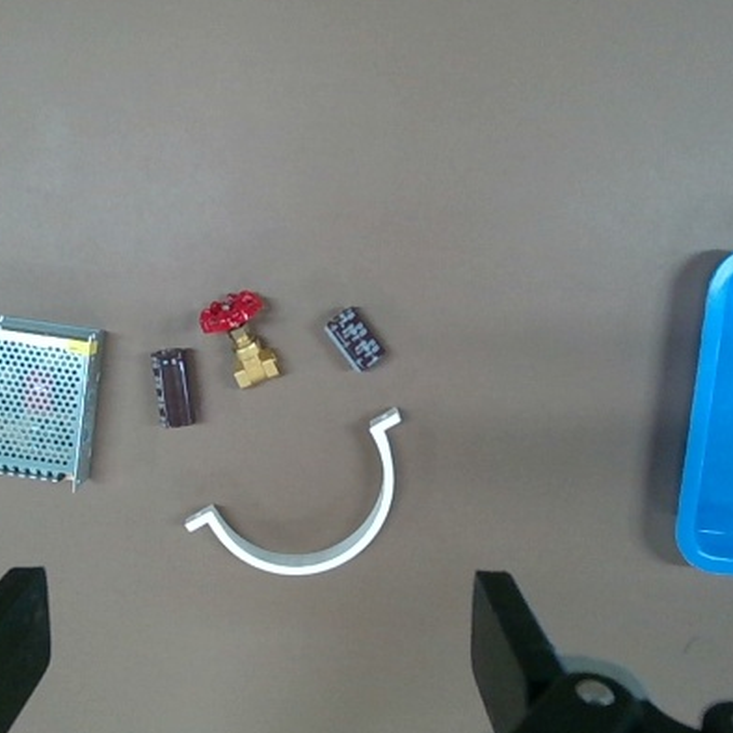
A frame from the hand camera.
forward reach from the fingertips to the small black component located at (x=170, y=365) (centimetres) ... 42.2
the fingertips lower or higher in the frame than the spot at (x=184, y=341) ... lower
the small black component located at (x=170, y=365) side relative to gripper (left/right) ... left
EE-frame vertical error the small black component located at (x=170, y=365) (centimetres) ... up 0.2
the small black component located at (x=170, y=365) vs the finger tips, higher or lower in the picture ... higher
